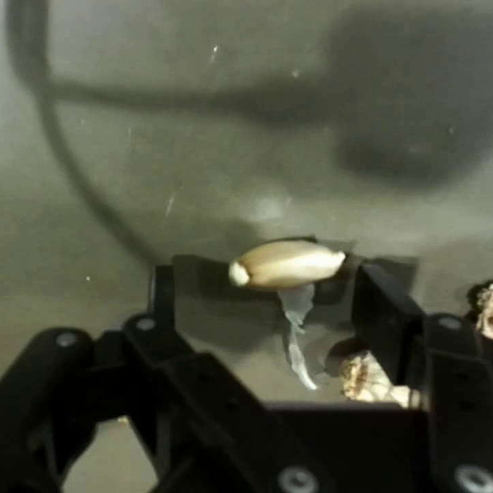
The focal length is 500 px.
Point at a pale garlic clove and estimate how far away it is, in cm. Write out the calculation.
Location: (285, 264)
Edge pixels: (229, 273), (344, 254)
Apparent size = √((344 - 229)² + (273 - 254)²) = 117 px
Real size ≈ 3.8 cm
Depth = focal length × real size / apparent size = 500 × 3.8 / 117 = 16.2 cm
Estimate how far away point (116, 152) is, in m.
0.159
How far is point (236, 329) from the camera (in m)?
0.185
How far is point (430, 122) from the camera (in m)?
0.148
